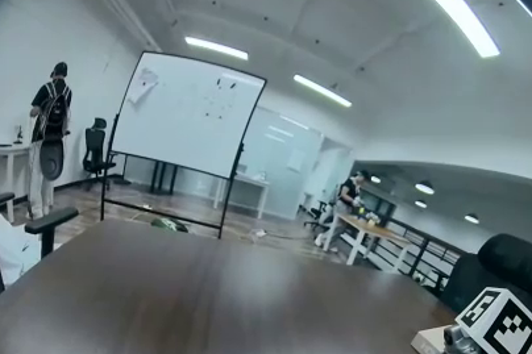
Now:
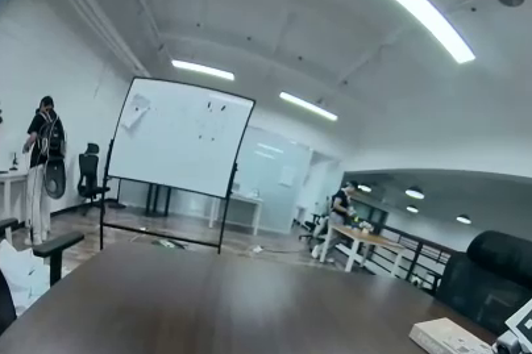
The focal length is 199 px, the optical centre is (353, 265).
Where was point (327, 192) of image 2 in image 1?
[335, 180]
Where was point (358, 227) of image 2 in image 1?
[365, 217]
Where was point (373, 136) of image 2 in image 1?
[386, 126]
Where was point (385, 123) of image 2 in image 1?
[399, 113]
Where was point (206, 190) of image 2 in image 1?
[211, 170]
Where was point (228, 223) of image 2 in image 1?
[232, 204]
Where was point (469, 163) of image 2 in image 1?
[483, 162]
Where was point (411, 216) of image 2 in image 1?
[419, 211]
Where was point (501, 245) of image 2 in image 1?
[514, 250]
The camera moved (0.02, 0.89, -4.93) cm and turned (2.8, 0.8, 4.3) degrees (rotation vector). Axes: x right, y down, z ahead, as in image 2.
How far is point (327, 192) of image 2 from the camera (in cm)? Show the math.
Same point in image 1: (335, 180)
Lens distortion: small
Corrected for the turn = (335, 180) rotated by (-2.8, -0.8, -4.3) degrees = (327, 193)
Disparity in y = 193 - 192 = 1 px, too small to triangulate
Depth by eye ≈ 530.3 cm
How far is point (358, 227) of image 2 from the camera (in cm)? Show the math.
Same point in image 1: (365, 217)
Lens distortion: small
Corrected for the turn = (365, 217) rotated by (-2.8, -0.8, -4.3) degrees = (359, 227)
Disparity in x = 359 - 358 = 1 px, too small to triangulate
Depth by eye ≈ 329.3 cm
